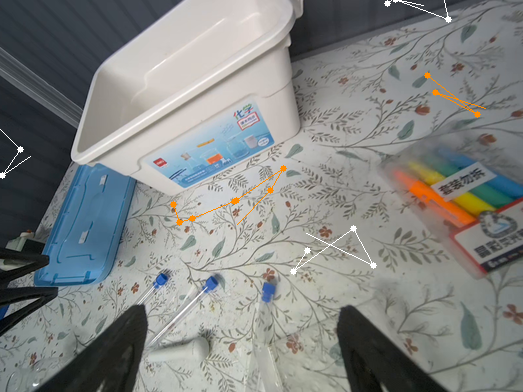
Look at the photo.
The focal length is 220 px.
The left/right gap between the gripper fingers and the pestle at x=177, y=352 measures 8.1 cm left.
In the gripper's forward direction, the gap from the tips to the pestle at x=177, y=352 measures 10.8 cm.
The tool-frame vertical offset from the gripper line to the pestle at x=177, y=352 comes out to 21.6 cm down.
